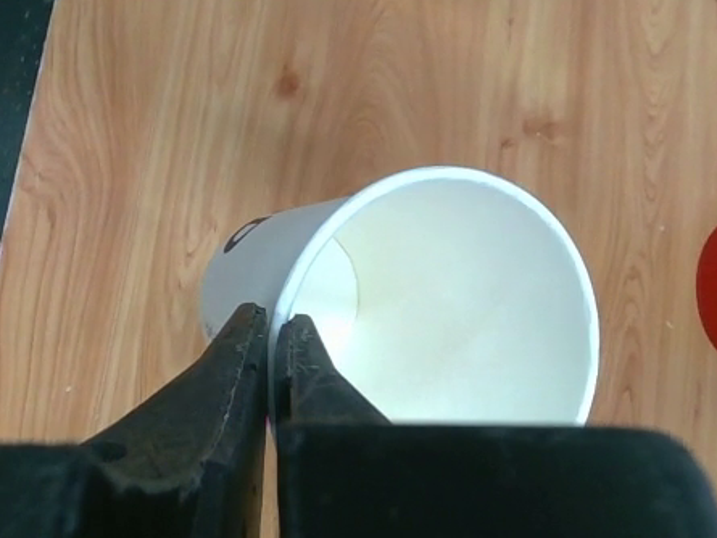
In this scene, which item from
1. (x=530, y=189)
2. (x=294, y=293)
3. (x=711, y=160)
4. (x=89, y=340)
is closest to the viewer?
(x=294, y=293)

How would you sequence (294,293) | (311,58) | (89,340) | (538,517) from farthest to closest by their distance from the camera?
(311,58), (89,340), (294,293), (538,517)

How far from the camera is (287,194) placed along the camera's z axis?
344 millimetres

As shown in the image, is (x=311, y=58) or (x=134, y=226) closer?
(x=134, y=226)

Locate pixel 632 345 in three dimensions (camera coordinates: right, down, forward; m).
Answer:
(0.174, 0.049, 0.459)

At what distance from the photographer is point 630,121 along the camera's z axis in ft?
1.538

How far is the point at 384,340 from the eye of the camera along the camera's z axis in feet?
0.701

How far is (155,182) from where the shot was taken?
1.016 feet

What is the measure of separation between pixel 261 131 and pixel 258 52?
0.040 m

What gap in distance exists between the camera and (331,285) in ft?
0.709

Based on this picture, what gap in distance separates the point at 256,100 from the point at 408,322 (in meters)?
0.175

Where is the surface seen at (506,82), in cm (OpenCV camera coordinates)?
(8.8, -11.1, 41.8)

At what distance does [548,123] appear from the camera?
43.3 cm

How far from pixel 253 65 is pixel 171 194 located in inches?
3.09

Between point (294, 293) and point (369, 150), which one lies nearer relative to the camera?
point (294, 293)

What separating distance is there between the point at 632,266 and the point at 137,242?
318mm

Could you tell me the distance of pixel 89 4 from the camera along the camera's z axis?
29.8 cm

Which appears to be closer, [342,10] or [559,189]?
[342,10]

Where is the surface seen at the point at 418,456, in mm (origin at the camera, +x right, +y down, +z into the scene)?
(3, 9, 35)

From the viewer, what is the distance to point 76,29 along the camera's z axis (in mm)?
295

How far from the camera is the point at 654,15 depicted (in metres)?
0.487

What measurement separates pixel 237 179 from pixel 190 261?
0.046m

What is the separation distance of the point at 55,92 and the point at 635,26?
380 mm
